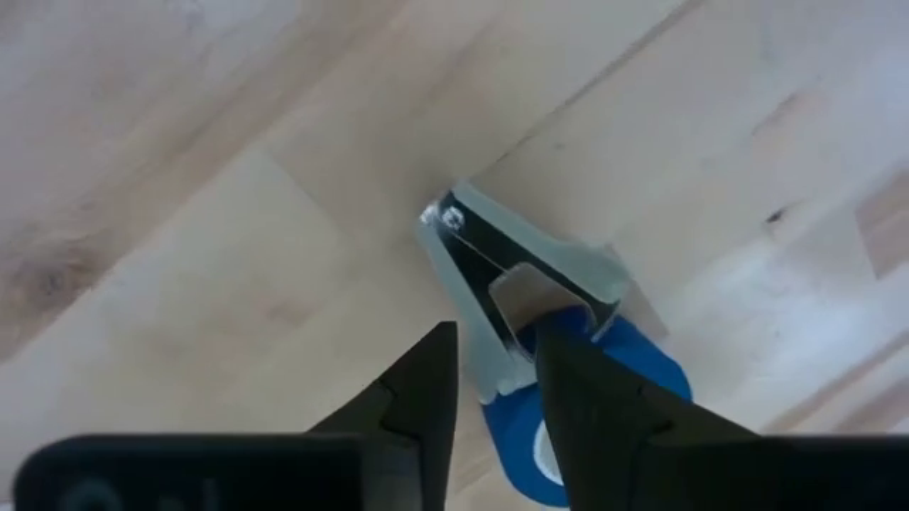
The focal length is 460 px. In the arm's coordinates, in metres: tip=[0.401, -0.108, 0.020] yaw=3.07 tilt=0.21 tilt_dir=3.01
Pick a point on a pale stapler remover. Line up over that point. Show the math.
Pale stapler remover: pixel (513, 293)
Going straight down, the gripper lands at: (486, 315)
Gap right in the image ≈ 0.012 m
Gap up in the image ≈ -0.001 m
Image right, in the arm's axes = (cos(yaw), sin(yaw)) = (cos(3.07), sin(3.07)) = (-0.997, 0.072)
Image up, in the arm's axes = (-sin(yaw), cos(yaw)) = (-0.072, -0.997)
Move = gap right × image right + gap up × image up = 0.012 × (-0.997, 0.072) + (-0.001) × (-0.072, -0.997) = (-0.012, 0.002) m
Target = tip + move = (0.401, -0.108) + (-0.012, 0.002) = (0.389, -0.106) m
Distance to move = √((-0.012)² + 0.002²) = 0.012 m
Lined up before moving (within 0.02 m)? 0.012 < 0.02, so yes
